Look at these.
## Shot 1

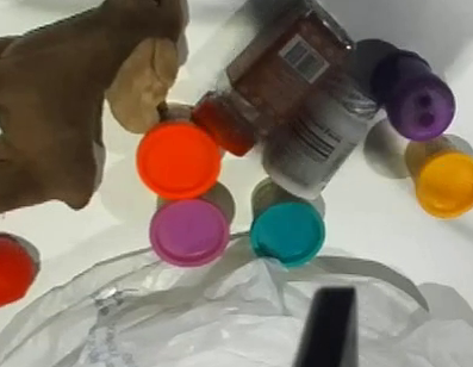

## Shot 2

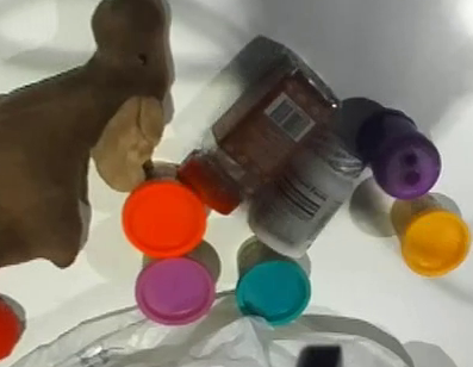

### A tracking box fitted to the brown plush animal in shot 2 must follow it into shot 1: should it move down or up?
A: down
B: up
B: up

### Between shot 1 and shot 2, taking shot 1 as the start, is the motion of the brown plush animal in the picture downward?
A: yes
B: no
A: yes

